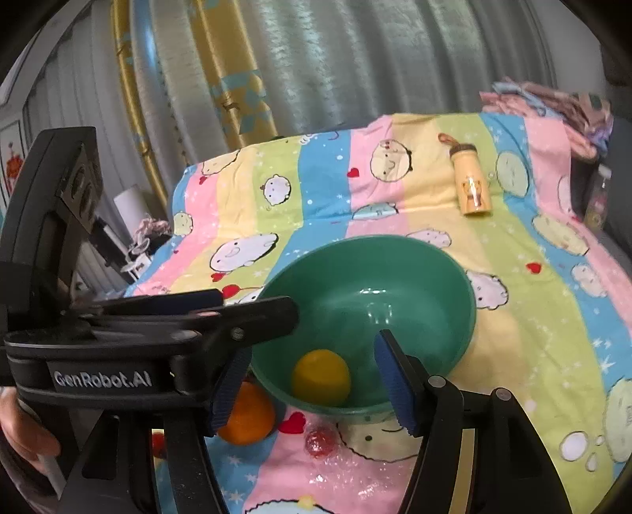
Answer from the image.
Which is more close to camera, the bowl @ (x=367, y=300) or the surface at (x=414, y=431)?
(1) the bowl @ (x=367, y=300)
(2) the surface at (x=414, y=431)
2
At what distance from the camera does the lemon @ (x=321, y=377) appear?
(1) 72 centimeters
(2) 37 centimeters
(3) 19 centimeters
3
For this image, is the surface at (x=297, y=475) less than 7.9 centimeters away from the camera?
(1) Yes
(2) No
2
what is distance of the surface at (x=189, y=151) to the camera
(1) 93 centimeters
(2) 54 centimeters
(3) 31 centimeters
1
